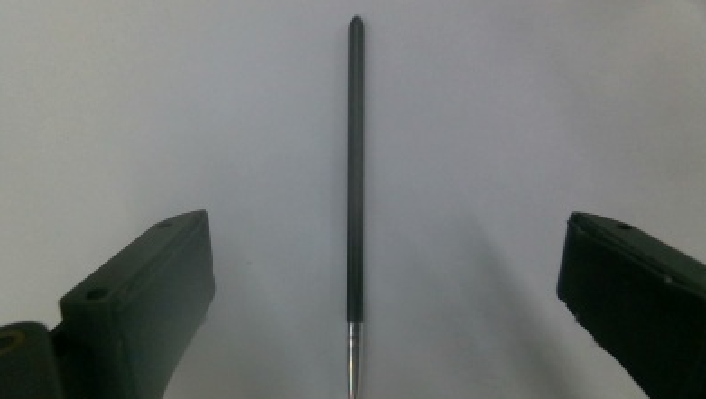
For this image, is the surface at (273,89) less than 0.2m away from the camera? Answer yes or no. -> yes
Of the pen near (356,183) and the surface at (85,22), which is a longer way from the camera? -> the surface at (85,22)
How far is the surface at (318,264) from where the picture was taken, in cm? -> 14.4cm
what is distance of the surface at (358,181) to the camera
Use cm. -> 14.3cm
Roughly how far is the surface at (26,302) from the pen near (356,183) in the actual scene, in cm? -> 14.0cm
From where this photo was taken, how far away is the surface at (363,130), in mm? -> 149mm
